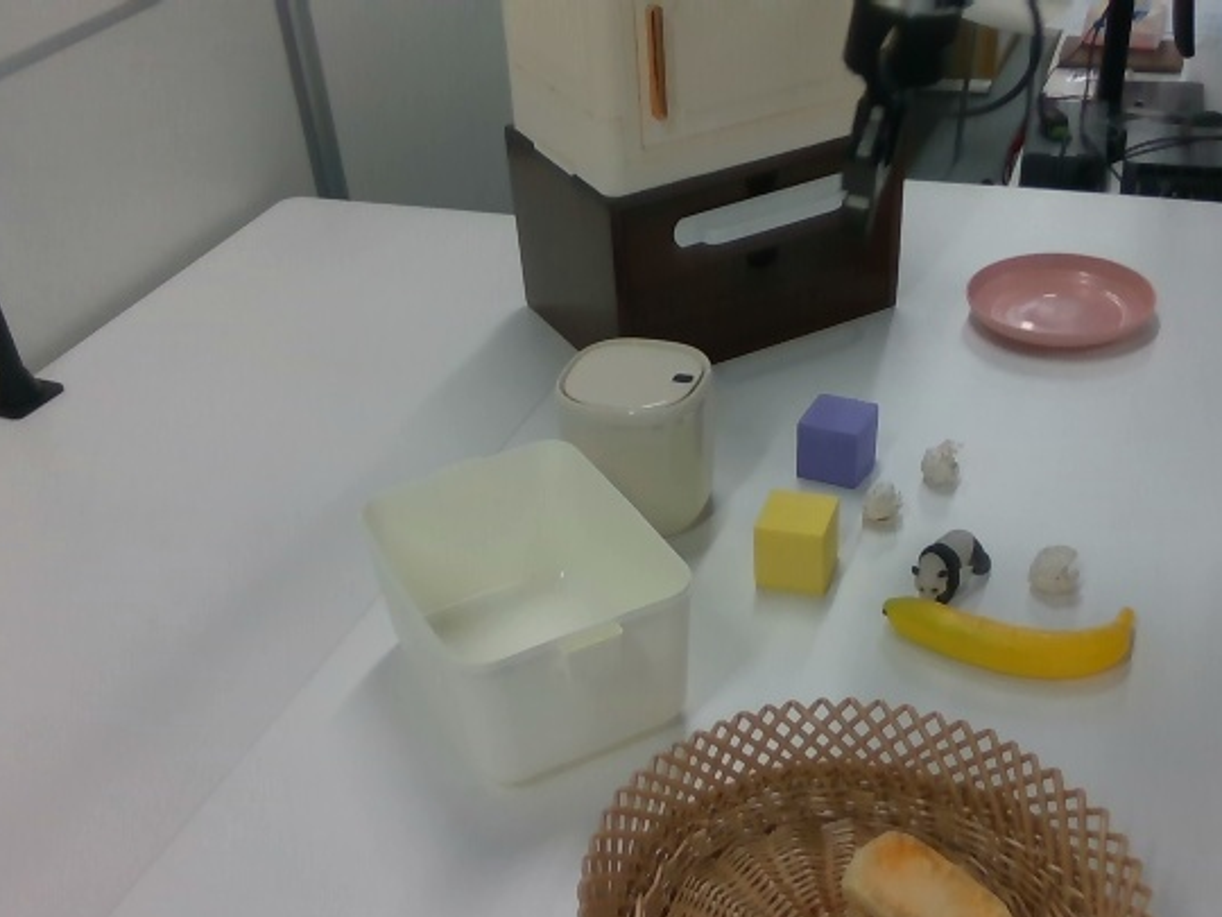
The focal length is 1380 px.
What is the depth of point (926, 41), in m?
0.935
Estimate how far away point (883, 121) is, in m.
0.967
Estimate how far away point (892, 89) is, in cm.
95.5
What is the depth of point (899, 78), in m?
0.950
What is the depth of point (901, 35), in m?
0.933
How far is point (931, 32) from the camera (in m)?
0.930
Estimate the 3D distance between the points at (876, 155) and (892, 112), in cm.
3.3
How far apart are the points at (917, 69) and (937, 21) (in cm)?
3.3
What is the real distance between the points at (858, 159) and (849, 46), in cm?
7.7
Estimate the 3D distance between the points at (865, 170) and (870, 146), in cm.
2.4
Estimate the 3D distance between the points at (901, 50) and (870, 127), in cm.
5.5
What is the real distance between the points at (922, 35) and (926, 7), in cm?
2.2
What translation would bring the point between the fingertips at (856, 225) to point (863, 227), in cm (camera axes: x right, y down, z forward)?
0.3, 0.5, -1.5
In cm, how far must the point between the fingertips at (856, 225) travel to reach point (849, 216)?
2.0
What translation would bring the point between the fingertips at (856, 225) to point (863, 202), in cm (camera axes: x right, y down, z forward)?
0.1, -1.1, -2.8
